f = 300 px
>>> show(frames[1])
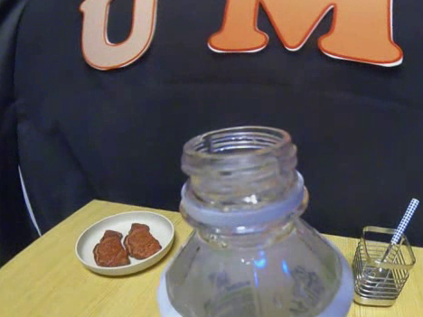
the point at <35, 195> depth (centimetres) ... 102.4
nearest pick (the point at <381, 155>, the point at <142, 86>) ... point at <381, 155>
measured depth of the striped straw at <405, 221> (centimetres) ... 36.7
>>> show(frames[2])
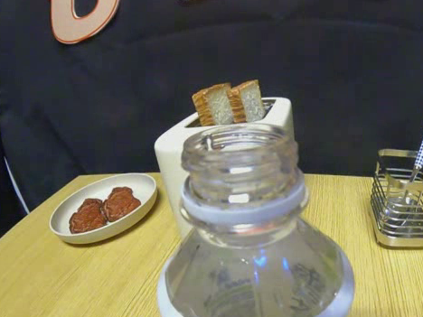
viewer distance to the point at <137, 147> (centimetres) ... 69.6
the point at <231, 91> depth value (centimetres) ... 33.5
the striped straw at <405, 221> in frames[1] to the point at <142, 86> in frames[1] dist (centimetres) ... 63.0
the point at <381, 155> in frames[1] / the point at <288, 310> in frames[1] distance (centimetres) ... 51.4
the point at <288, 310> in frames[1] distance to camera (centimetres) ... 6.4
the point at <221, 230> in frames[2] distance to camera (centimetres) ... 6.9
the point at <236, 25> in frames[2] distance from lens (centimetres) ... 48.0
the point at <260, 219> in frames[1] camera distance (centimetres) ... 6.6
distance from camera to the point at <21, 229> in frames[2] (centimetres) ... 50.2
